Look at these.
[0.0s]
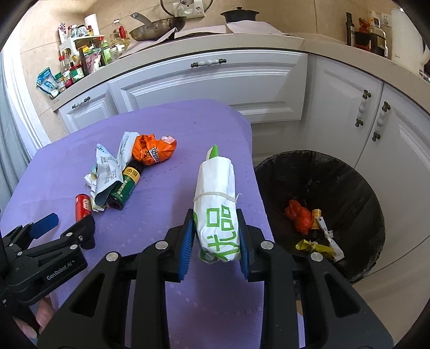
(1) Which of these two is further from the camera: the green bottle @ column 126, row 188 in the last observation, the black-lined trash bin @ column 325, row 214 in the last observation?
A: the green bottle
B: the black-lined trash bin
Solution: B: the black-lined trash bin
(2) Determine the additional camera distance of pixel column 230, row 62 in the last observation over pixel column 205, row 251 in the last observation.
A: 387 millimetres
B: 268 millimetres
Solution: A: 387 millimetres
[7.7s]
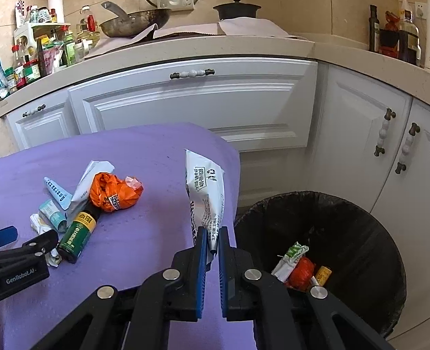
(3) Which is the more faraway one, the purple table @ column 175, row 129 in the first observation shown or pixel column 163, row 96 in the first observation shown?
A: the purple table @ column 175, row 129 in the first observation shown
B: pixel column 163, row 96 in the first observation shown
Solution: B: pixel column 163, row 96 in the first observation shown
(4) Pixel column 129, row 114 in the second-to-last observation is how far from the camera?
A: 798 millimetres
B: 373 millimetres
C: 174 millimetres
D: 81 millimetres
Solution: B: 373 millimetres
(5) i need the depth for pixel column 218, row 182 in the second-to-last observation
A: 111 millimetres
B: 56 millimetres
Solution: A: 111 millimetres
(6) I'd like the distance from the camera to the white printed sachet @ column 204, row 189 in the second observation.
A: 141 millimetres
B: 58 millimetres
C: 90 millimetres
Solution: A: 141 millimetres
